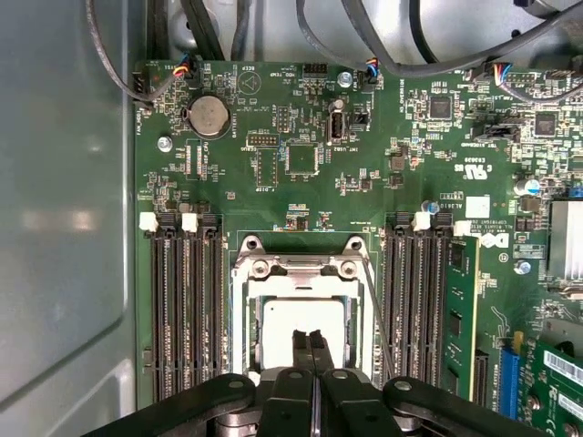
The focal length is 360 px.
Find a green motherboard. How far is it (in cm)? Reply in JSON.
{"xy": [450, 175], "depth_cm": 19.7}
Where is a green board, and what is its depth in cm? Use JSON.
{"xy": [271, 177], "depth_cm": 19.5}
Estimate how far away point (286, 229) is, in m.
0.20
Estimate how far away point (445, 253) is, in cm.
19.2
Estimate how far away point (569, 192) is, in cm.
19.7
